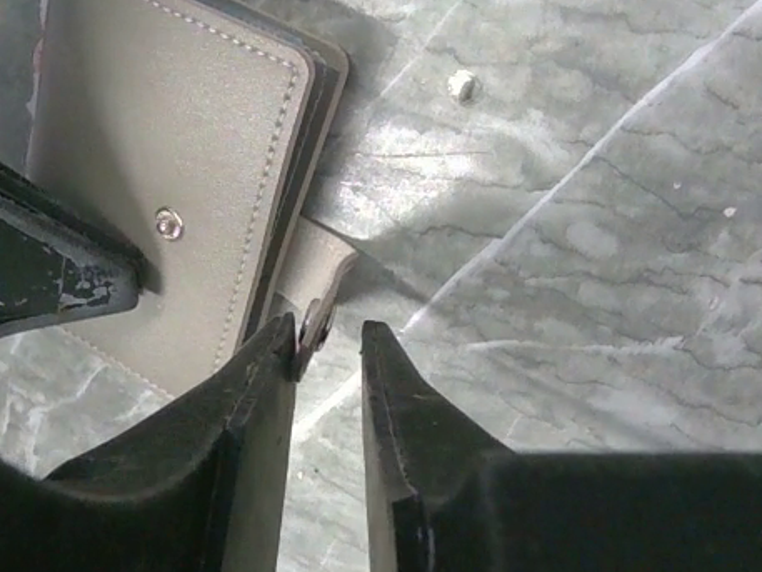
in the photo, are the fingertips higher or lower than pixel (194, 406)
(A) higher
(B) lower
(A) higher
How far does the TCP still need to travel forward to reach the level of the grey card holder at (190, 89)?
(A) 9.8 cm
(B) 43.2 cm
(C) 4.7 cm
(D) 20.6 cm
(C) 4.7 cm
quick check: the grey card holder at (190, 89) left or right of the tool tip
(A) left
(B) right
(A) left
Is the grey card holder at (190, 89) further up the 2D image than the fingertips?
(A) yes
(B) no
(A) yes
